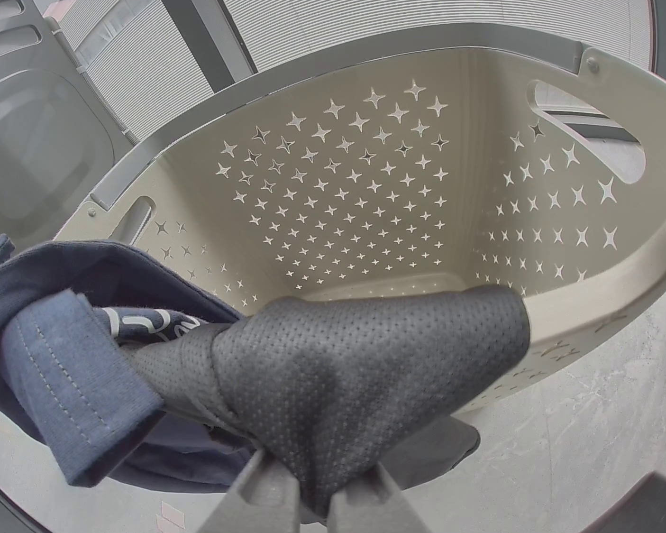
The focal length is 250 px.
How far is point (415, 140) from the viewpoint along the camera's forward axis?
236mm

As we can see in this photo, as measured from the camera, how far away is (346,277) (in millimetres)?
408

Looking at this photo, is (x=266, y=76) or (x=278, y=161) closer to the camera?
(x=266, y=76)

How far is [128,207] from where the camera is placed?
7.31 inches

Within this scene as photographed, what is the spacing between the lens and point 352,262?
1.257 feet

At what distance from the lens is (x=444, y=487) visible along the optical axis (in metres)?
0.215

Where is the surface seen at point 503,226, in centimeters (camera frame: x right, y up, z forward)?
(17.8, 4.3, 23.0)

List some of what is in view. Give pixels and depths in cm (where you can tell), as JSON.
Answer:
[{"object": "basket", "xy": [384, 283], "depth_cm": 41.2}, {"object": "dark grey perforated cloth", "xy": [363, 374]}]

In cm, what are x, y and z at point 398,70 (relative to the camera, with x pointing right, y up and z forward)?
(6.2, 17.7, 18.7)

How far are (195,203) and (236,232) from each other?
0.069 meters

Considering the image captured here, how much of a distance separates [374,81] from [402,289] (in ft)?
0.990

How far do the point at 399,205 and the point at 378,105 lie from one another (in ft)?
0.405

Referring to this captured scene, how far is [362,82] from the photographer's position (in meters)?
0.197

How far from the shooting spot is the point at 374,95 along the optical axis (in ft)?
0.670

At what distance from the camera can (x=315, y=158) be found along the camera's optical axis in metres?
0.254

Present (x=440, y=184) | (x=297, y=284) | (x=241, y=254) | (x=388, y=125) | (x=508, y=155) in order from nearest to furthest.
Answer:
(x=508, y=155) < (x=388, y=125) < (x=440, y=184) < (x=241, y=254) < (x=297, y=284)

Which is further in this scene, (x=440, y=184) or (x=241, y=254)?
(x=241, y=254)

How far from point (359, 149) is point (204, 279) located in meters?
0.230
